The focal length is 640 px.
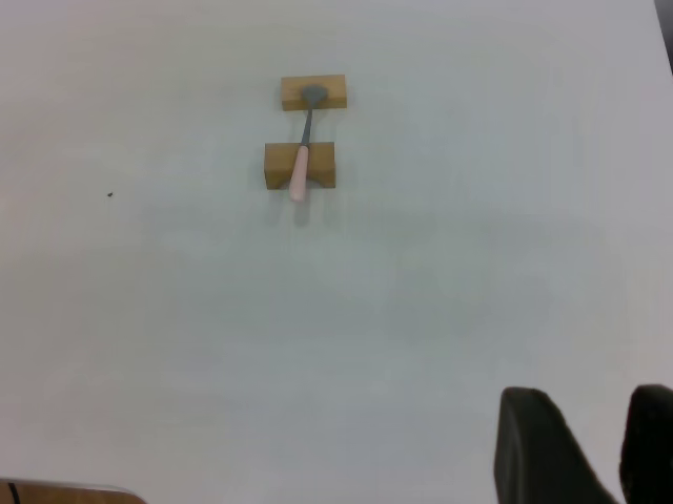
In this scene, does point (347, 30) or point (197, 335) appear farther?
point (347, 30)

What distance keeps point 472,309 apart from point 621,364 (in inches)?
4.52

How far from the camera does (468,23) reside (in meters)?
0.64

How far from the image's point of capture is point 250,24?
2.115 feet

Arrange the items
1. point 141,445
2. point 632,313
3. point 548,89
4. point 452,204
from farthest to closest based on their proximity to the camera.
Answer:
1. point 548,89
2. point 452,204
3. point 632,313
4. point 141,445

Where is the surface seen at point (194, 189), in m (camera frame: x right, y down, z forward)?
(-0.119, -0.059, 0.555)

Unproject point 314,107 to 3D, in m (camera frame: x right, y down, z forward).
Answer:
(-0.015, -0.138, 0.590)

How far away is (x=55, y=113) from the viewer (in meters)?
0.59

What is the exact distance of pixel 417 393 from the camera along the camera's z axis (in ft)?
1.55

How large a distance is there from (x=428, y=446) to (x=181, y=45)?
1.451 ft

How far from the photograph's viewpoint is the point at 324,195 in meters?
0.55

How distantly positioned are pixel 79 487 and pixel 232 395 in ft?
0.39

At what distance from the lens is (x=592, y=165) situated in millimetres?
564

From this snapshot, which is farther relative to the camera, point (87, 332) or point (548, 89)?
point (548, 89)

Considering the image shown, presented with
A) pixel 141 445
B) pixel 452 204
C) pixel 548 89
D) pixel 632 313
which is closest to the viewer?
pixel 141 445

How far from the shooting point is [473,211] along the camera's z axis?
544mm

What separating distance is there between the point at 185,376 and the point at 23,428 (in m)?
0.12

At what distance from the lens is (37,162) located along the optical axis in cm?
56.8

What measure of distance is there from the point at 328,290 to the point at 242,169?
0.459 ft

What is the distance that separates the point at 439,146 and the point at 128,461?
14.27 inches

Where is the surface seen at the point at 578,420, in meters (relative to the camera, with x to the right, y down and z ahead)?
(0.177, 0.117, 0.461)

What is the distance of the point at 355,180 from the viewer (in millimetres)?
559

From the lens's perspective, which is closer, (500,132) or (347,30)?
(500,132)
